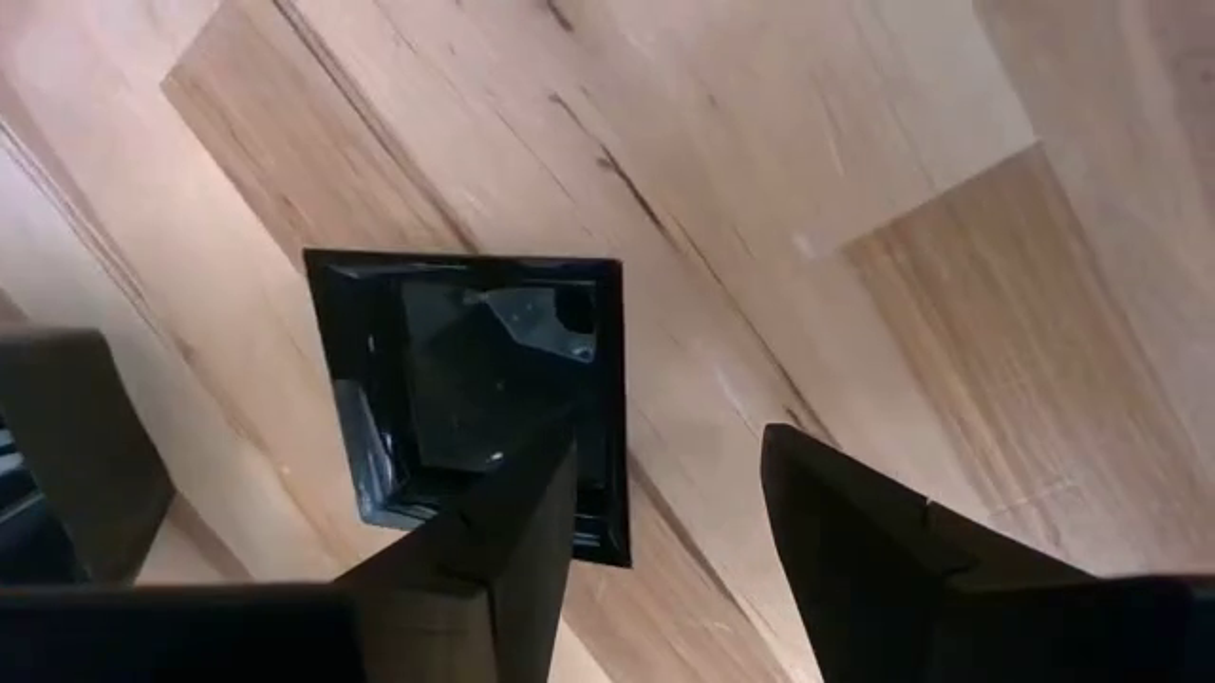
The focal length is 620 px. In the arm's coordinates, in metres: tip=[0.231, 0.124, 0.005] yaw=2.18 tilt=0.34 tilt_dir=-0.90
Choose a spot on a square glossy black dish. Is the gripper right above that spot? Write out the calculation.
Square glossy black dish: pixel (473, 387)
Where the gripper would land: (698, 413)
Gap right in the picture ≈ -0.047 m
Gap up in the picture ≈ 0.000 m
Picture right, in the arm's axes = (cos(yaw), sin(yaw)) = (cos(2.18), sin(2.18)) = (-0.572, 0.820)
Picture up, in the arm's axes = (-sin(yaw), cos(yaw)) = (-0.820, -0.572)
Move = gap right * picture right + gap up * picture up = -0.047 * (-0.572, 0.820) + 0.000 * (-0.820, -0.572) = (0.027, -0.039) m
Target = tip + move = (0.231, 0.124) + (0.027, -0.039) = (0.258, 0.085) m
Length of the move = sqrt(0.027^2 + (-0.039)^2) = 0.047 m
Lined up (within 0.02 m)? 0.047 >= 0.02, so no
